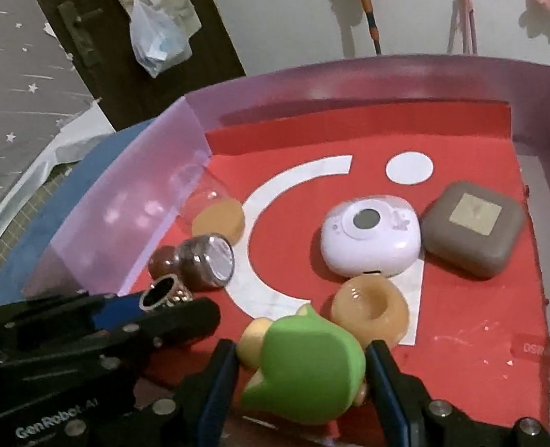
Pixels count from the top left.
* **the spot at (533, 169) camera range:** 16 centimetres
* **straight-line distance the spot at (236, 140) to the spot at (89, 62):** 85 centimetres
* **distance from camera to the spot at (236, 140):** 28 centimetres
